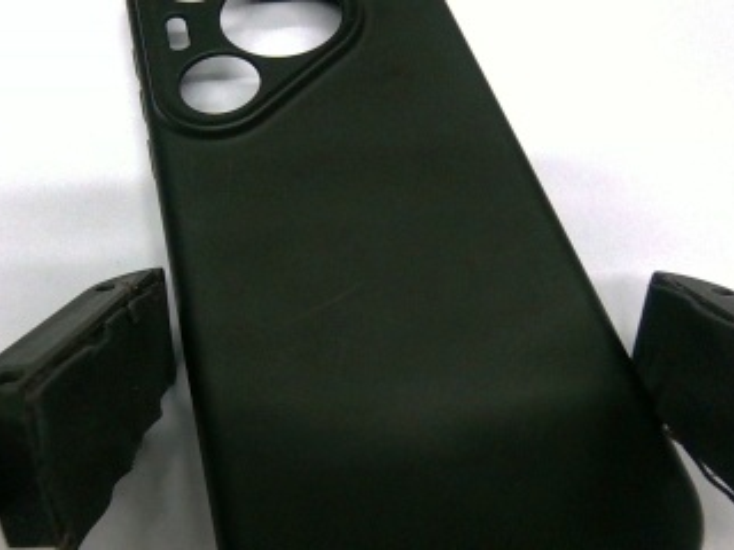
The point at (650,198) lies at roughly 114 millimeters from the camera.
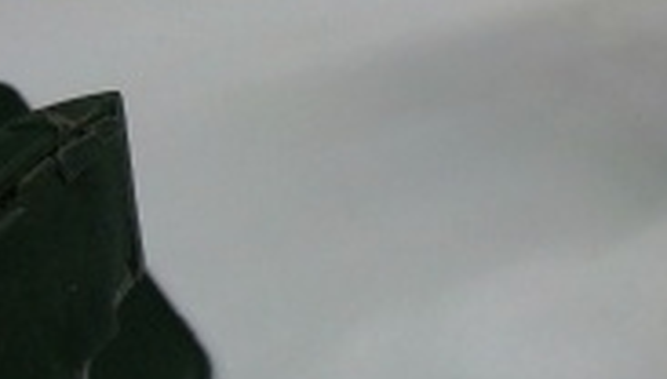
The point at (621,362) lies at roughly 223 millimeters from the camera.
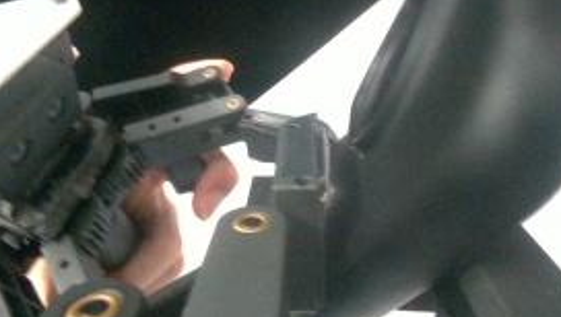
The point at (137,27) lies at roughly 976 millimeters from the camera.
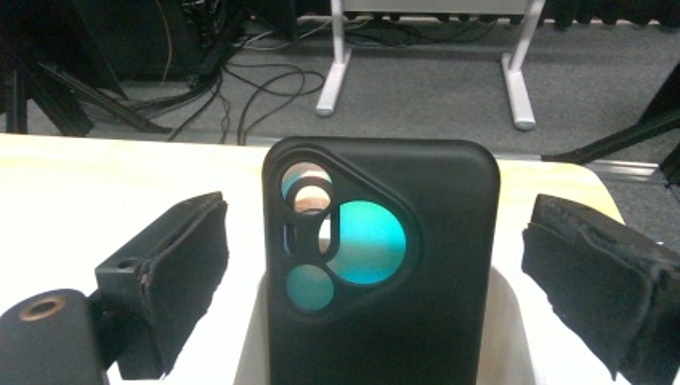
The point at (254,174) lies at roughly 330 millimeters from the camera.
